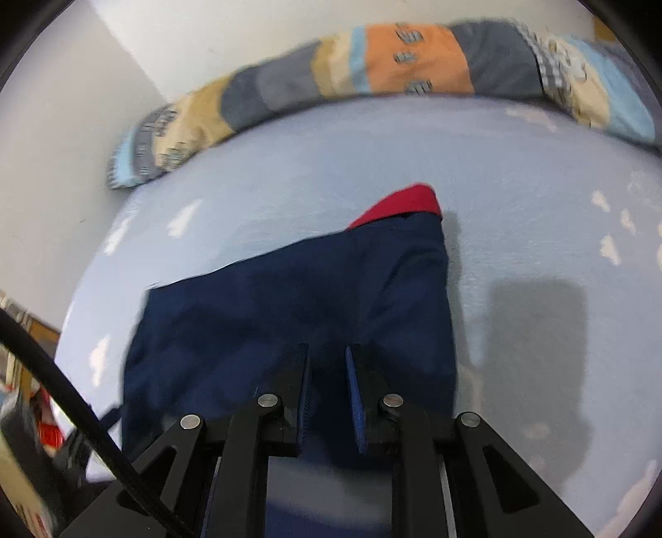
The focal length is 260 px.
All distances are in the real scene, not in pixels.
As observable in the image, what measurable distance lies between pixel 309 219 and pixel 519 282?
0.204 m

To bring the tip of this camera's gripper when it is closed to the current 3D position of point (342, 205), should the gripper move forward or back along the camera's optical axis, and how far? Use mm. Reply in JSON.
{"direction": "forward", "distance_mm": 121}

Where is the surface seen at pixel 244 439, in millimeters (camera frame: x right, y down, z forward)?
(-22, 41, 56)

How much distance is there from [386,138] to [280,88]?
0.253 meters

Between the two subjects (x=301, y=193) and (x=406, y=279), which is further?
(x=301, y=193)

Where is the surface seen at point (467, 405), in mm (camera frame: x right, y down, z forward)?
(87, 76, 130)

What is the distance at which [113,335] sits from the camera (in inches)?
12.05

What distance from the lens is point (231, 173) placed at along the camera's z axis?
394 mm

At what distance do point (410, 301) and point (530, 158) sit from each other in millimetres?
264

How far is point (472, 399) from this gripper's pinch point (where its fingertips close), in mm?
96

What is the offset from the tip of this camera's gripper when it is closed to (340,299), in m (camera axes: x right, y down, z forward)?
(0.005, -0.029, 0.006)

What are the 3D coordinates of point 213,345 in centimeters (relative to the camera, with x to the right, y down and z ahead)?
(-7.2, 3.8, 14.6)

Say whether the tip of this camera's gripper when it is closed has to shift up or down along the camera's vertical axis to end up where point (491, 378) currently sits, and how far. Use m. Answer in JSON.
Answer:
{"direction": "down", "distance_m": 0.024}

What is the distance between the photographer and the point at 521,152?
21.0 cm

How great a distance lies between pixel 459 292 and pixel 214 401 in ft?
0.588

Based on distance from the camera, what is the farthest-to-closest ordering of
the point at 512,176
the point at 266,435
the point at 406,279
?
1. the point at 512,176
2. the point at 406,279
3. the point at 266,435

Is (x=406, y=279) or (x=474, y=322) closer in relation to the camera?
(x=406, y=279)

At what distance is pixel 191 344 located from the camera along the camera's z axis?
0.151 m

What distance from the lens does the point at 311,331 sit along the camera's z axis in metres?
0.131

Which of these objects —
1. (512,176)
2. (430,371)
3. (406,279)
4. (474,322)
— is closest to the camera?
(430,371)

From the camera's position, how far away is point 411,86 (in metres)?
0.315

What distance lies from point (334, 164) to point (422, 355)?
26.7cm

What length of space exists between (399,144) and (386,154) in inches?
1.10

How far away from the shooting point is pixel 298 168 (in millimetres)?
319

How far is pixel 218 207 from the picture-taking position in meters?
0.344

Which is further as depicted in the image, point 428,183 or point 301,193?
point 301,193

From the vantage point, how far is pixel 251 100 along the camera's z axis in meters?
0.399
